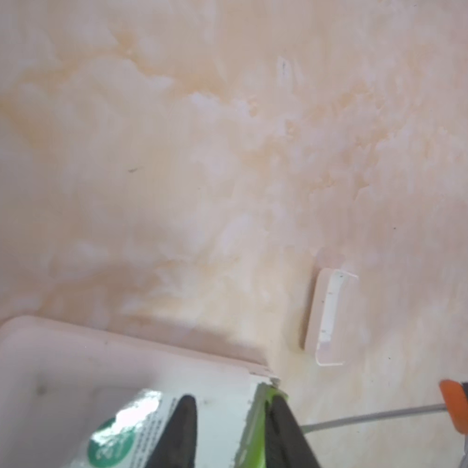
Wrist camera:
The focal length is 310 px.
Operator: Across the image, toward the green battery, which way does the remote need to go? Left or right?
Robot: left
Operator: To be placed on the remote, does the green battery have to go down or up in the frame?
Robot: up
